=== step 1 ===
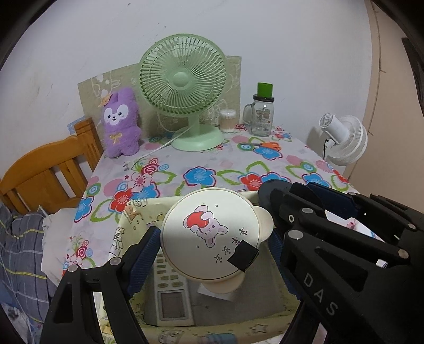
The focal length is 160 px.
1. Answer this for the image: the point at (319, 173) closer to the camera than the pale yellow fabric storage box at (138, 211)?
no
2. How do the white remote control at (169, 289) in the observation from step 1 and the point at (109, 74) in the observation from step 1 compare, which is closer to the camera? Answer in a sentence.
The white remote control at (169, 289) in the observation from step 1 is closest.
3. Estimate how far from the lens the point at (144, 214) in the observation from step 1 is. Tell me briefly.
7.5 inches from the camera.
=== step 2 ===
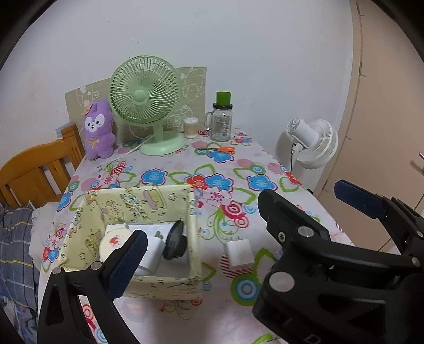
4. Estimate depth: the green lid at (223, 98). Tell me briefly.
Approximately 19.9 inches.
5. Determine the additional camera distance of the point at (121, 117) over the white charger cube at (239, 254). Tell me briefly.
6.3 inches behind.
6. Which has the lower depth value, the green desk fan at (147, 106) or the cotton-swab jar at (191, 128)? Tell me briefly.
Should be the green desk fan.
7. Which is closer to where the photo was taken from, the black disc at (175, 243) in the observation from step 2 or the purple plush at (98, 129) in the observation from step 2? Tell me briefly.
The nearer one is the black disc.
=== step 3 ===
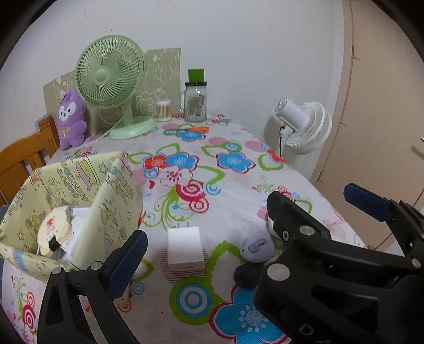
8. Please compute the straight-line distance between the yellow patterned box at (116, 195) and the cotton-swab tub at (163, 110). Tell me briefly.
It's about 18.3 inches.
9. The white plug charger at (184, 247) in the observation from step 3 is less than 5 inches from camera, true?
no
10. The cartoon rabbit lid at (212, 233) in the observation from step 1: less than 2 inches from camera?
no
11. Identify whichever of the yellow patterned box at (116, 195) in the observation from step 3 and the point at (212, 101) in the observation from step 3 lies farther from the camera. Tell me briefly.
The point at (212, 101) in the observation from step 3.
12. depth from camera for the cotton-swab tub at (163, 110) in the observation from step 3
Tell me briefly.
Somewhere near 20.1 inches.
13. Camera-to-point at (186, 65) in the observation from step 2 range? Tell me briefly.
About 19.4 inches.
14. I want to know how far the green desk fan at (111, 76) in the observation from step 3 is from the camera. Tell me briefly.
Maybe 10.7 inches.
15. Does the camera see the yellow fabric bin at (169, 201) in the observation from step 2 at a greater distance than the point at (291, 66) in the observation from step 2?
no
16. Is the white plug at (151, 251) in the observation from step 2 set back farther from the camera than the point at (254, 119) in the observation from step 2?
no
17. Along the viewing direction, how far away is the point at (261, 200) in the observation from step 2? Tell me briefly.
Somewhere near 3.9 inches.
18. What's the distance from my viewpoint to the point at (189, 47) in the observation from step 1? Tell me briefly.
9.9 inches or so.
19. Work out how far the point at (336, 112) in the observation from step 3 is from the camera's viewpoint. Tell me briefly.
It's roughly 32.4 inches from the lens.
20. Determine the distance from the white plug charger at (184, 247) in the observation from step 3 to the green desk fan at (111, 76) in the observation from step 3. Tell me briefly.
Somewhere around 16.2 inches.
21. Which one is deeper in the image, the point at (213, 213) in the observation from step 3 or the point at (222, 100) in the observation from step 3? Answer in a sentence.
The point at (222, 100) in the observation from step 3 is farther.
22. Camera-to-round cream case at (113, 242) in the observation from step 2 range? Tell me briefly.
8.6 inches from the camera.
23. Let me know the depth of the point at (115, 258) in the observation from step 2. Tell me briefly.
I'd estimate 2.8 inches.
